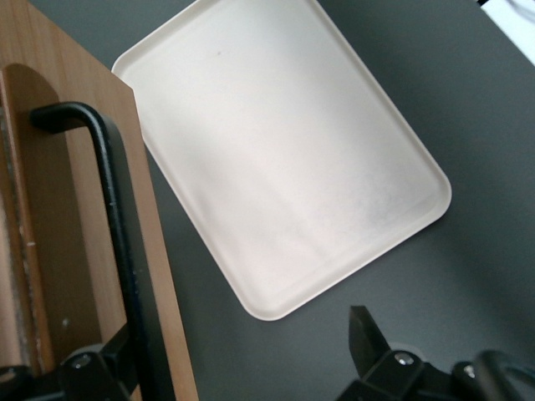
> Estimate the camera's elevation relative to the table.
38.4 cm.
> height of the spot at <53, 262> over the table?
26.9 cm.
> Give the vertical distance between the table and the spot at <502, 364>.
28.5 cm.
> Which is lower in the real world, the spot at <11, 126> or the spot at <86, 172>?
The spot at <86, 172>.
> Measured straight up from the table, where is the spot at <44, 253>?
27.2 cm.
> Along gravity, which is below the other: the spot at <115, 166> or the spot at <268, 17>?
The spot at <268, 17>.
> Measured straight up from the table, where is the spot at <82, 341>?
26.1 cm.
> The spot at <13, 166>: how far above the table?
27.9 cm.
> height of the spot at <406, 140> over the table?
0.0 cm.
